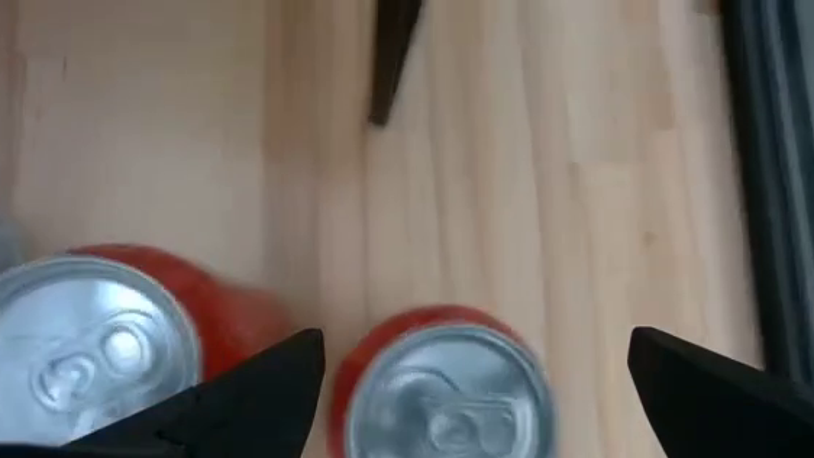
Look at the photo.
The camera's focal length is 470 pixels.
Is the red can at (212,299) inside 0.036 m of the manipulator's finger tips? Nope.
